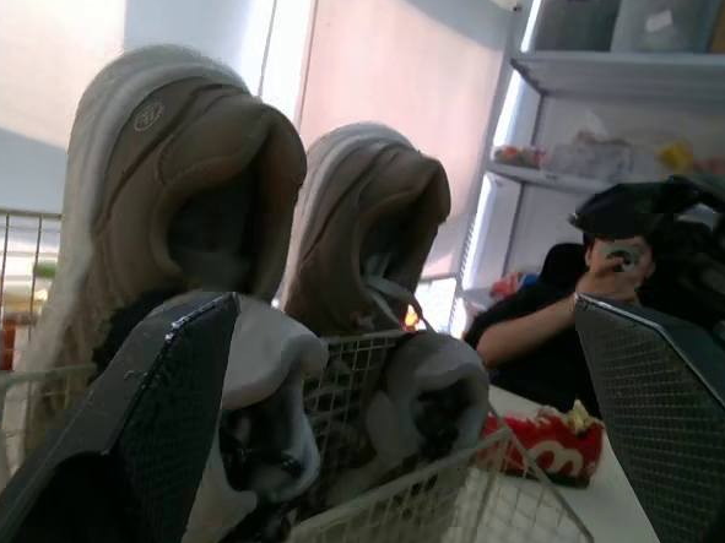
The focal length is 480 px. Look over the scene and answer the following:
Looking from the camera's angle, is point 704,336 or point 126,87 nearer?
point 704,336

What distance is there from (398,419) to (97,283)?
0.521 feet

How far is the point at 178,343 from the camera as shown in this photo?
2.86 inches

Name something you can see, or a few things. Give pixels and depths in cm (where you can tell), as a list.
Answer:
- seated person (561, 335)
- red shoe (544, 441): 52.9 cm

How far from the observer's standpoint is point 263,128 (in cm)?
18.8

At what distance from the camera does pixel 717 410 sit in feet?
0.202

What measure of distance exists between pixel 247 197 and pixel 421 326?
0.167 m

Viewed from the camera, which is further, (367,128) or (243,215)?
(367,128)

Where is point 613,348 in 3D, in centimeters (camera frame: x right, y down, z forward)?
(4.6, 1.4, 8.7)

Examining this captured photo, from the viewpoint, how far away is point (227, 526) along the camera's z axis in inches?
5.95

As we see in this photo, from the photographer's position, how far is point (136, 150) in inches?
7.49

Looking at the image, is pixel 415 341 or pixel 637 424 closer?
pixel 637 424

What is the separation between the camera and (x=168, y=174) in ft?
0.610

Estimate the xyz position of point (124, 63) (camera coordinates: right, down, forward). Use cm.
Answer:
(-10.7, -9.4, 21.5)

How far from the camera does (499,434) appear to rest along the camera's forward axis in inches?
11.62

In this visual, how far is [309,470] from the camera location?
0.569 ft

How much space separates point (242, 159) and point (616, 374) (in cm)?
15.1

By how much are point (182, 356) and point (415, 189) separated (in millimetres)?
199
